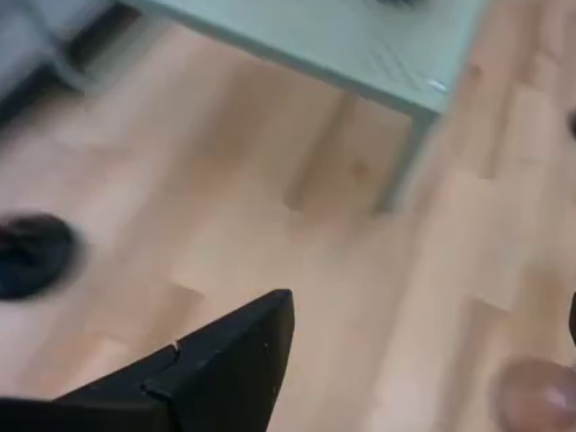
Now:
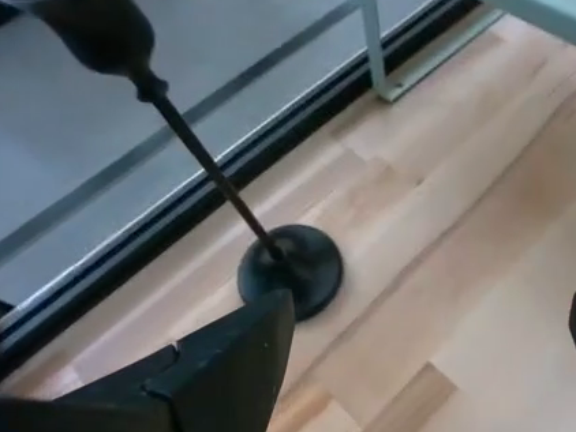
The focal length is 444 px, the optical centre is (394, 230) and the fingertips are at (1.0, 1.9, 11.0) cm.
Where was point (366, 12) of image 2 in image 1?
[33, 16]
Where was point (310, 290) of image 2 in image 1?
[43, 261]
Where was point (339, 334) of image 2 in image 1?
[89, 285]
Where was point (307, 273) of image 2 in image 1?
[36, 248]
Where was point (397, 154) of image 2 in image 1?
[103, 136]
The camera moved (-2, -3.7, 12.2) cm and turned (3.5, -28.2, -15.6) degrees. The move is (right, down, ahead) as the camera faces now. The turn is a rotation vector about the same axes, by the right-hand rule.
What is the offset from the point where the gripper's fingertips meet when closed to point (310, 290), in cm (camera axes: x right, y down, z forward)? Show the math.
Match in image 1: (43, 261)
Lens distortion: small
Without the rotation = (43, 261) rotated by (-3.5, 28.2, 15.6) degrees = (313, 229)
Disparity in y = 229 - 290 = -61 px
Pixels from centre = 229 - 230 = -1 px
Depth = (focal length · move down - pixels from centre · move ahead) / disparity = (444 · (-3.7) - (-1) · 12.2) / (-61) = (-1642.8 - (-12.2)) / (-61) = -1630.6 / (-61) = 26.7 cm
Right of the camera = (x - centre x) · depth / focal length = (310 - 394) · 26.7 / 444 = -5.1 cm
Down from the camera = (y - centre y) · depth / focal length = (290 - 230) · 26.7 / 444 = 3.6 cm
From the fingertips = (right, down, depth) - fingertips = (-5.1, 3.6, 26.7) - (1.0, 1.9, 11.0) = (-6.1, 1.7, 15.7) cm
Would closing now pinch that exact spot? no
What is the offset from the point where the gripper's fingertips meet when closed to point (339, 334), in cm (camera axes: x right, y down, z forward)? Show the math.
Match in image 1: (89, 285)
Lens distortion: small
Without the rotation = (89, 285) rotated by (-3.5, 28.2, 15.6) degrees = (336, 258)
Disparity in y = 258 - 334 = -76 px
Pixels from centre = 258 - 230 = 28 px
Depth = (focal length · move down - pixels from centre · move ahead) / disparity = (444 · (-3.7) - 28 · 12.2) / (-76) = (-1642.8 - 341.6) / (-76) = -1984.4 / (-76) = 26.1 cm
Right of the camera = (x - centre x) · depth / focal length = (339 - 394) · 26.1 / 444 = -3.2 cm
Down from the camera = (y - centre y) · depth / focal length = (334 - 230) · 26.1 / 444 = 6.1 cm
From the fingertips = (right, down, depth) - fingertips = (-3.2, 6.1, 26.1) - (1.0, 1.9, 11.0) = (-4.2, 4.2, 15.1) cm
Would closing now pinch that exact spot? no
